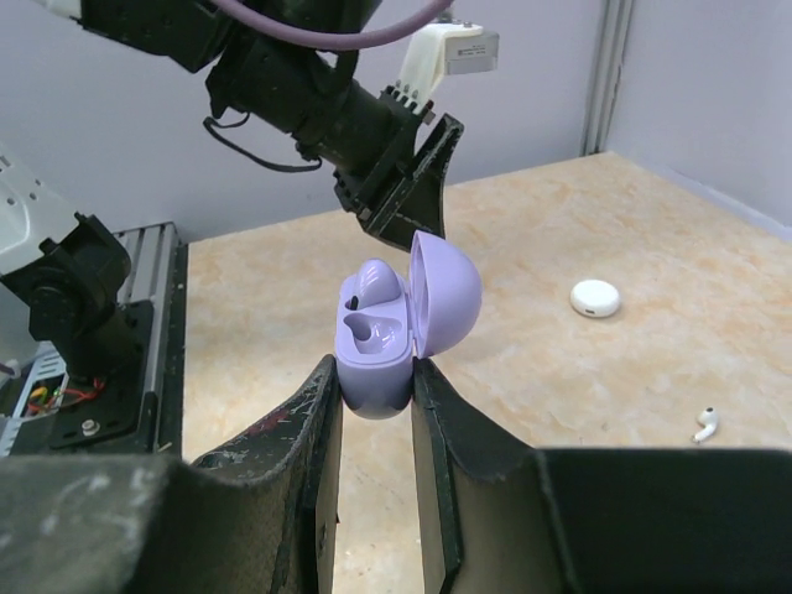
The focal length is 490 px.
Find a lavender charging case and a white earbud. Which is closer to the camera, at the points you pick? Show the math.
Lavender charging case: pixel (389, 318), depth: about 13.3 cm
White earbud: pixel (708, 420), depth: about 38.1 cm
Compare the depths: 13.3 < 38.1
Answer: lavender charging case
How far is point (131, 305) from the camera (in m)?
0.558
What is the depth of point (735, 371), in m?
0.427
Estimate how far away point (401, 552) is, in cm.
32.9
